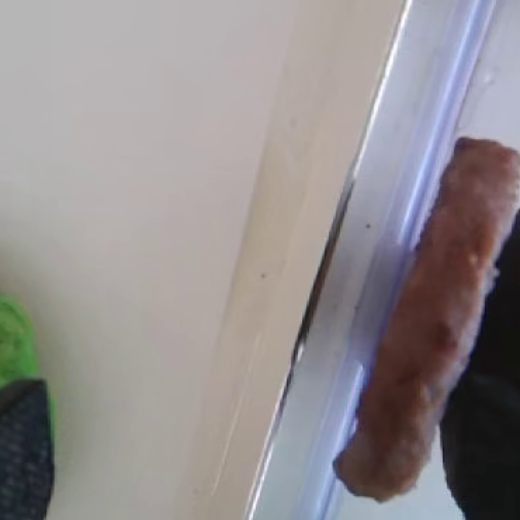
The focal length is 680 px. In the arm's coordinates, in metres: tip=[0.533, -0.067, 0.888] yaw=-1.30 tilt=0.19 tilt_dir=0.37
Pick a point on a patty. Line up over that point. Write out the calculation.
Patty: at (432, 329)
Going straight down, the gripper lands at: (259, 302)
Gap right in the picture ≈ 0.033 m
Gap up in the picture ≈ 0.015 m (as if seen from straight overhead; perspective puts the point's pixel below the landing spot)
Picture right, in the arm's axes = (cos(yaw), sin(yaw)) = (cos(-1.30), sin(-1.30)) = (0.267, -0.964)
Picture up, in the arm's axes = (-sin(yaw), cos(yaw)) = (0.964, 0.267)
Move = gap right * picture right + gap up * picture up = 0.033 * (0.267, -0.964) + 0.015 * (0.964, 0.267) = (0.023, -0.028) m
New position = tip + move = (0.533, -0.067) + (0.023, -0.028) = (0.556, -0.095) m
Distance to move = sqrt(0.023^2 + (-0.028)^2) = 0.036 m
Lined up already (within 0.02 m)? 0.036 >= 0.02, so no
